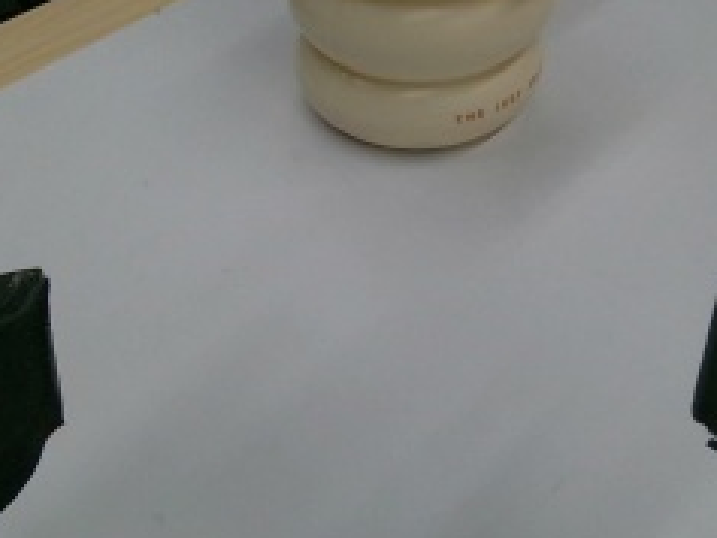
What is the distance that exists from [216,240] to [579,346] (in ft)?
0.433

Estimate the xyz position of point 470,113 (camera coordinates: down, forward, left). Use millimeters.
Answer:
(-59, 252, -42)

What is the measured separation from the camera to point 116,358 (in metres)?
0.211

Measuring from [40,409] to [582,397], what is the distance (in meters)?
0.161

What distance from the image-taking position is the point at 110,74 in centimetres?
31.5

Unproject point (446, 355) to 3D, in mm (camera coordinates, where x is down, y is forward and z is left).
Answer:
(28, 211, -28)

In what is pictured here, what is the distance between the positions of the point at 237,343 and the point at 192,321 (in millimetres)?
19

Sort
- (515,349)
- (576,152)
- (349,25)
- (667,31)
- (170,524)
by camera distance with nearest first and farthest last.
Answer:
1. (170,524)
2. (515,349)
3. (349,25)
4. (576,152)
5. (667,31)

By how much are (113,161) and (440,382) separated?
6.56 inches

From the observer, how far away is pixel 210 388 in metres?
0.203

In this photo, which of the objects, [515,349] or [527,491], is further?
[515,349]

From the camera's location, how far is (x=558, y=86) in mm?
300

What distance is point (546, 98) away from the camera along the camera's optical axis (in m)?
0.295

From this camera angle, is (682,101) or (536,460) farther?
(682,101)

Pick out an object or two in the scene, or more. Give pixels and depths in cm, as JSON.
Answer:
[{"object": "pot", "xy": [422, 52], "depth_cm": 23.1}]

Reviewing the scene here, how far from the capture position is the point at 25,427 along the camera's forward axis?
8.1cm

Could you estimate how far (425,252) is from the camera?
23.8cm

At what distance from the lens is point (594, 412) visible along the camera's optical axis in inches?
7.75
